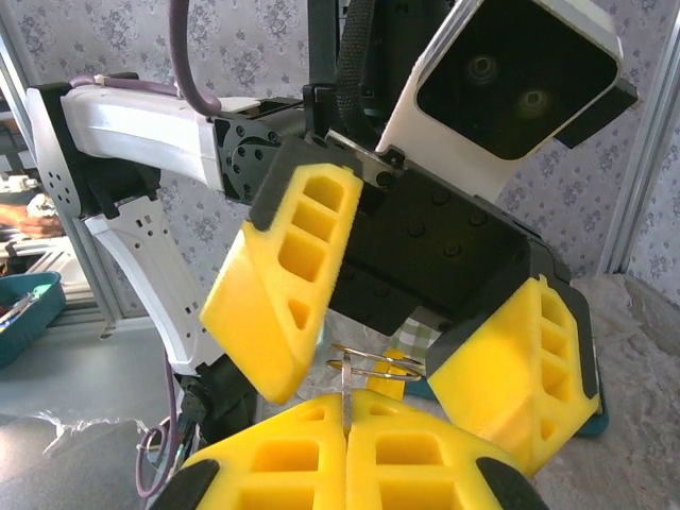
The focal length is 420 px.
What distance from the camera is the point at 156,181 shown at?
43.0cm

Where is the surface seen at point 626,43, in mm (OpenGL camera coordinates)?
(466, 347, -671)

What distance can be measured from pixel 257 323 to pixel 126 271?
39.5cm

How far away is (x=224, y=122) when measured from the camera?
0.254 meters

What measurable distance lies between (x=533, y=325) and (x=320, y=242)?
7.0cm

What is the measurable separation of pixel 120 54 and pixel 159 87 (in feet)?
1.183

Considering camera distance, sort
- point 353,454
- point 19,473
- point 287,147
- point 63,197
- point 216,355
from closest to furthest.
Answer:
point 353,454 < point 287,147 < point 63,197 < point 216,355 < point 19,473

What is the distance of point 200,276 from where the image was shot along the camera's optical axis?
2.615 feet

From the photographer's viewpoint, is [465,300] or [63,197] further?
[63,197]

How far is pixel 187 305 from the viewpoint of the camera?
0.454 metres

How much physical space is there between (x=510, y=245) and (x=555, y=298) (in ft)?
0.086

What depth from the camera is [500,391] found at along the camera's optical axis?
0.120 metres

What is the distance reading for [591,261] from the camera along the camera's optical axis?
0.884m

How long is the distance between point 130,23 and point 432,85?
63.6cm

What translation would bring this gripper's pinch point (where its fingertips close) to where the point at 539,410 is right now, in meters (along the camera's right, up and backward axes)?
(0.050, -0.005, -0.014)

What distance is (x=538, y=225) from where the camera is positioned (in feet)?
2.702

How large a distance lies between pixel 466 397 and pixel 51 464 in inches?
24.44

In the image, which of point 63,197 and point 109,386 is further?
point 109,386

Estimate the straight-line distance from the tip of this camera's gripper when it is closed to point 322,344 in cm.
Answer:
61.9

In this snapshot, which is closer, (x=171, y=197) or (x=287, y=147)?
(x=287, y=147)

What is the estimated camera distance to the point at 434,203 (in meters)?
0.147

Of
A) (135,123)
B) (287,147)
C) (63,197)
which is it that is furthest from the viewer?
(63,197)

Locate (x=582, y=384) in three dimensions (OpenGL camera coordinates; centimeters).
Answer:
(7.0, -3.7, -11.9)

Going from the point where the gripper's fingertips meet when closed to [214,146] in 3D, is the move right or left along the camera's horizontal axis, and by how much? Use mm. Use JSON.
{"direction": "left", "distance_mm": 83}

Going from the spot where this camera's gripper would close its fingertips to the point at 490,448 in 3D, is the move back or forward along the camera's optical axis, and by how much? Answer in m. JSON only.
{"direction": "back", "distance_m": 0.028}

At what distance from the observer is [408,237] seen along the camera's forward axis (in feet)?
0.511

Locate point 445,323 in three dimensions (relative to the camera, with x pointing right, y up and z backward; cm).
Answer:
(4.5, -2.9, -17.7)
